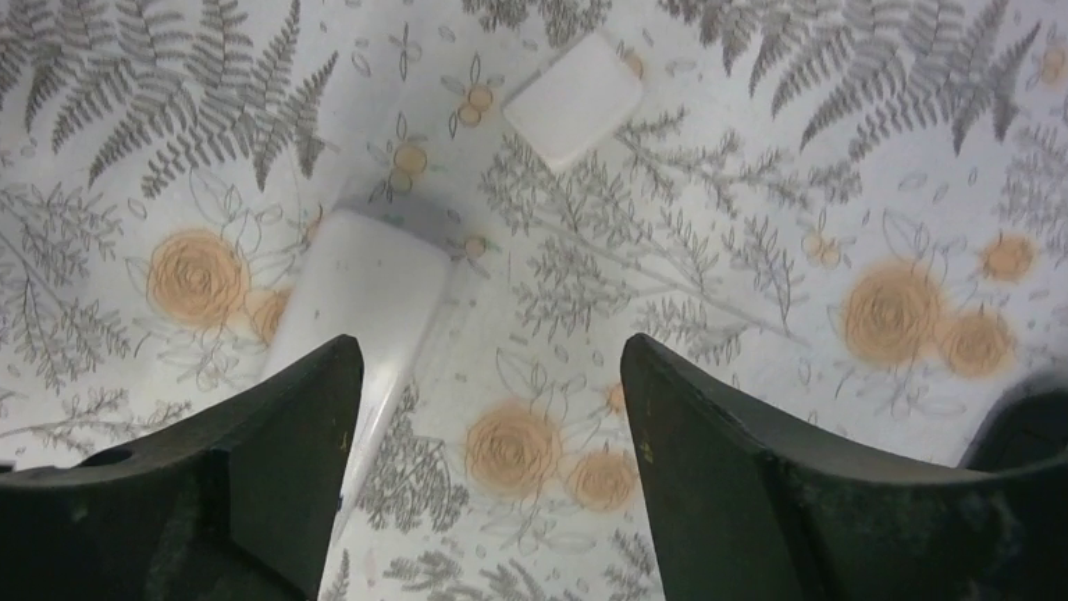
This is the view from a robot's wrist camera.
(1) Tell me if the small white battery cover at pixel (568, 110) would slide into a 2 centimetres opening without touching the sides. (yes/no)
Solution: No.
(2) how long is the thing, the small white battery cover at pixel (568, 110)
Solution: 5.0 centimetres.
